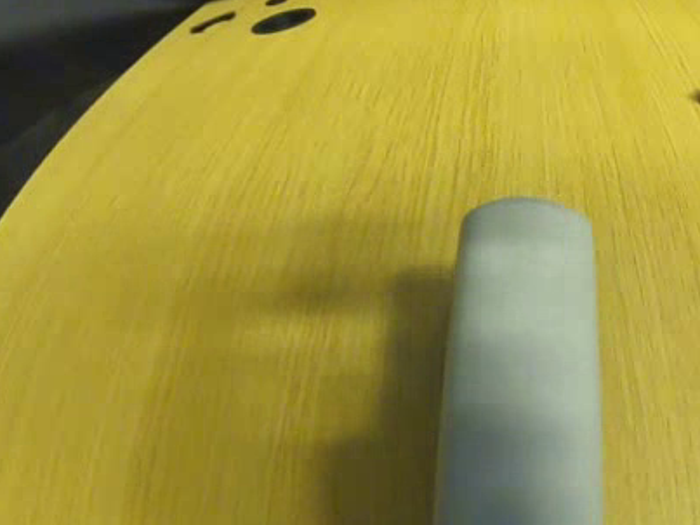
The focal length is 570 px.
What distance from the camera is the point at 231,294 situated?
0.22 m

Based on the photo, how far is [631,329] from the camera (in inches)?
6.66

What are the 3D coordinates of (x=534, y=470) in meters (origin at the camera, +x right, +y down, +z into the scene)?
(0.036, 0.047, 0.100)

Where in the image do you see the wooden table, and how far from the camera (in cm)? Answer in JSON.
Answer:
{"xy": [179, 310], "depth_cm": 22.6}

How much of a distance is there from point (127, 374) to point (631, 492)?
0.19 m

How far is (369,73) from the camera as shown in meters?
0.33

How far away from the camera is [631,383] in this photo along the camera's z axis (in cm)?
15.5

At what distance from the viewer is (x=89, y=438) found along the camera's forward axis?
0.19 metres

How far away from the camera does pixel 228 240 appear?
247 millimetres

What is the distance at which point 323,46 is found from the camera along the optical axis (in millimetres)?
371

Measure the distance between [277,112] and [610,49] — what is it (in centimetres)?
20.6

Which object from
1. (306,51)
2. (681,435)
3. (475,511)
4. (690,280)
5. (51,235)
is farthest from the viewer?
(306,51)

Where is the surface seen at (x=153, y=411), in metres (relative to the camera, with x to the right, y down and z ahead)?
(-0.077, 0.058, 0.195)

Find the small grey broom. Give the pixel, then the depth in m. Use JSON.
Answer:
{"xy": [516, 431], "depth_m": 0.106}

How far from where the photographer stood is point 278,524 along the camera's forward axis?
6.03 inches

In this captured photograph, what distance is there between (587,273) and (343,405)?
9.2 cm

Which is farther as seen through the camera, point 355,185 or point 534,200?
point 355,185

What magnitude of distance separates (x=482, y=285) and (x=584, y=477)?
5.9 centimetres
